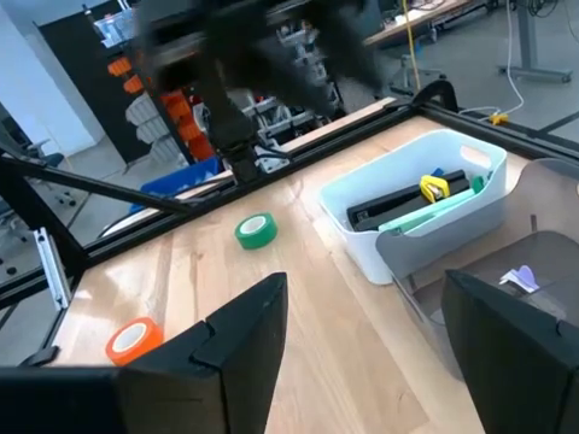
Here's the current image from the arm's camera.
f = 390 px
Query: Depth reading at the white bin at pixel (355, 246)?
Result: 40.4 centimeters
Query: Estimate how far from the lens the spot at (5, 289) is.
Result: 80.0 centimeters
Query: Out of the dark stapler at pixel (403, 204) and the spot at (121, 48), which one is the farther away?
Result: The spot at (121, 48)
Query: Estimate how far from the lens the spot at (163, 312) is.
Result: 55.2 centimeters
